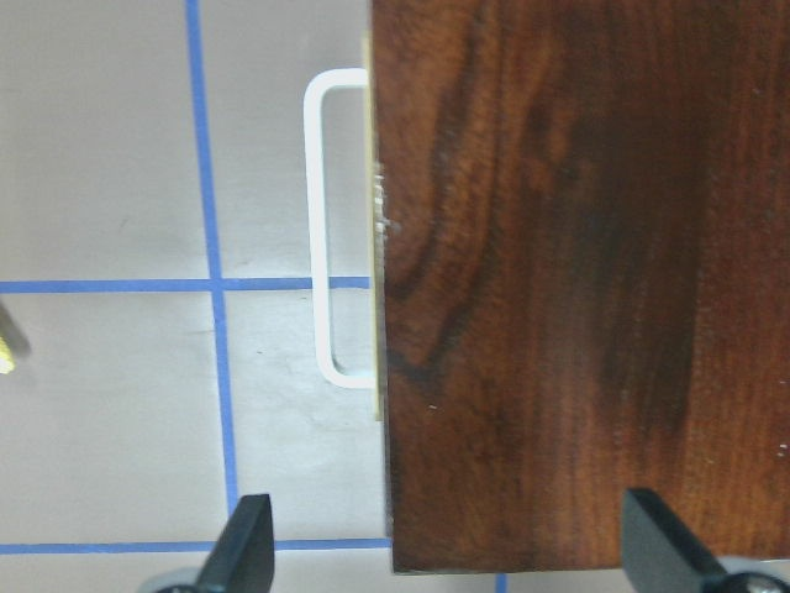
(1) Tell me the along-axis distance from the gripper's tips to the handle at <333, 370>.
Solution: roughly 6.2 in
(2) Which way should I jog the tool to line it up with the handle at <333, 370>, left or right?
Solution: left
